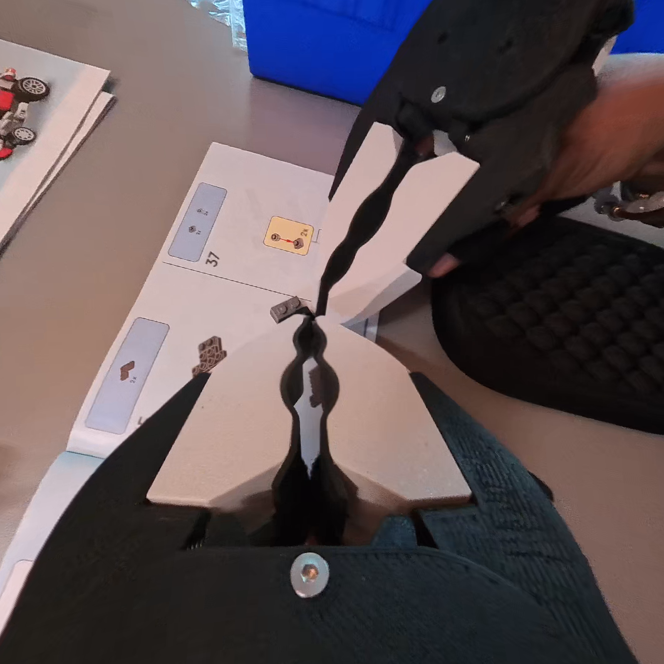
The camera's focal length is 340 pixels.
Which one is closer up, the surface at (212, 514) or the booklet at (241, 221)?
surface at (212, 514)
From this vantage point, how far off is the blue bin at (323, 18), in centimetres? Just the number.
21.0
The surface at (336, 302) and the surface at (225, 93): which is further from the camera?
surface at (225, 93)
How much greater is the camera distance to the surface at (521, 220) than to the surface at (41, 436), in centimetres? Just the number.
4.0
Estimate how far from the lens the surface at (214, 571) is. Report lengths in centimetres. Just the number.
4.7
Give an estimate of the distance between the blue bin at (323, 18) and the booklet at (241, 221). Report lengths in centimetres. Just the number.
13.4
